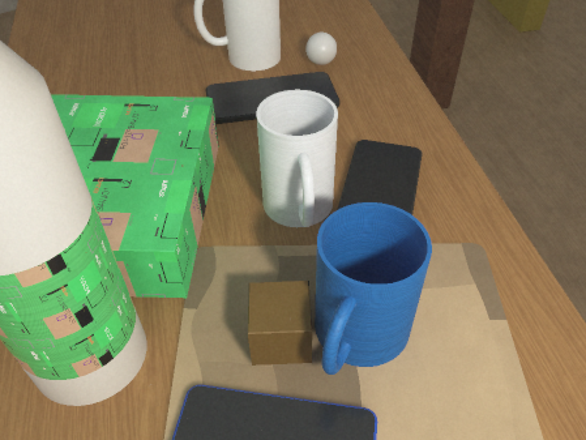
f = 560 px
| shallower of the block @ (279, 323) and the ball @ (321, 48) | the block |
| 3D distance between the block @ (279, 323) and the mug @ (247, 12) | 16.6 in |
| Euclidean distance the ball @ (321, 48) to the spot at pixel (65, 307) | 19.2 in |
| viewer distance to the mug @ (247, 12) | 26.4 in |
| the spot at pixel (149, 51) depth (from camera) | 30.0 in |
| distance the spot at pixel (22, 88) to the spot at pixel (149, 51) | 20.8 in |
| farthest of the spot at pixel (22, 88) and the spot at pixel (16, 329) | the spot at pixel (16, 329) |
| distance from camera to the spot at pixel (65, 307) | 13.1 in |
